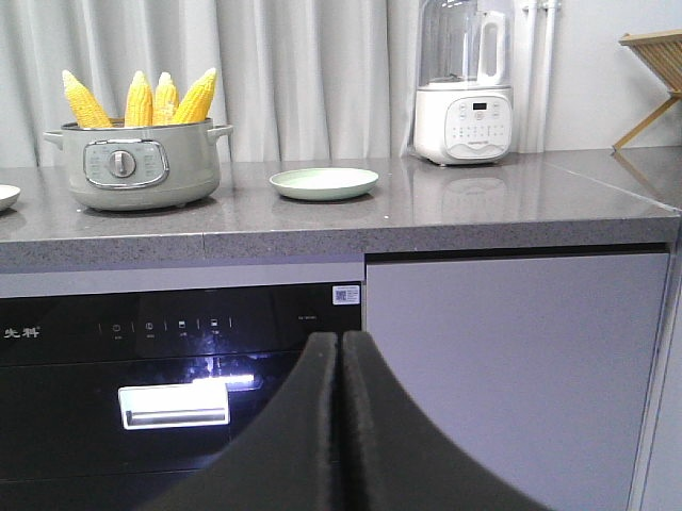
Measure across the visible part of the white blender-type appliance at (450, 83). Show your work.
True size ≈ 22.5 cm
Edge pixels: (415, 83), (508, 83)
Size in pixels = 508 − 415 = 93 px
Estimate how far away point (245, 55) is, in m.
1.274
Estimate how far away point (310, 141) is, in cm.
133.0
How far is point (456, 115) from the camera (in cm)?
112.2
